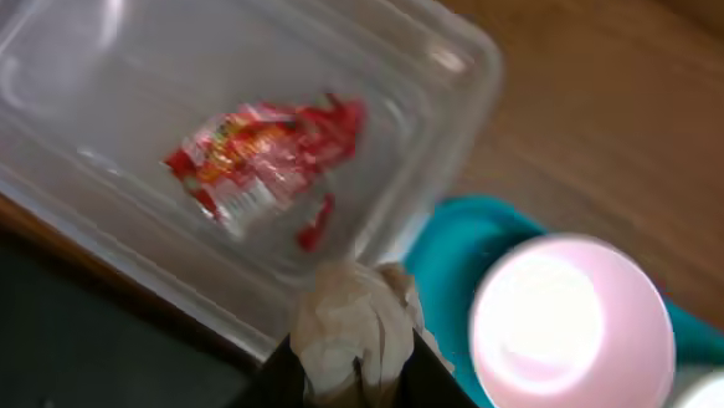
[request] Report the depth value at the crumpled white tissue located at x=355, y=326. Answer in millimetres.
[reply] 70 mm
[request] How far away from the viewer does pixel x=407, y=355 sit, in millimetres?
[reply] 75 mm
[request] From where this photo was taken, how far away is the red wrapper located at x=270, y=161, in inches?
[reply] 10.6 in
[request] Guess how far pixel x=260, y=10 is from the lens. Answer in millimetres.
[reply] 296 mm
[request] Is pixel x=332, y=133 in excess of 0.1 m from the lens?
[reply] yes
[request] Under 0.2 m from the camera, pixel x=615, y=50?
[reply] no
